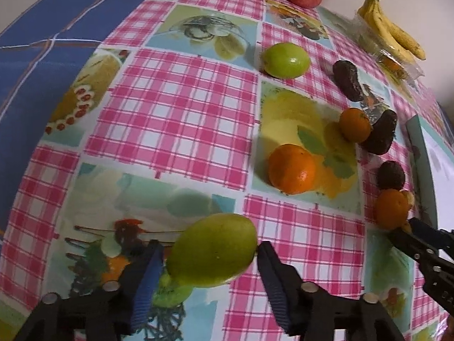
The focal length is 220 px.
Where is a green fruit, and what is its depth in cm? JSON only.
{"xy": [212, 249], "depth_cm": 10.2}
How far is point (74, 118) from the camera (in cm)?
14.4
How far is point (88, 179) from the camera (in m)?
0.132
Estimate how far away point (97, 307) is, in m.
0.060
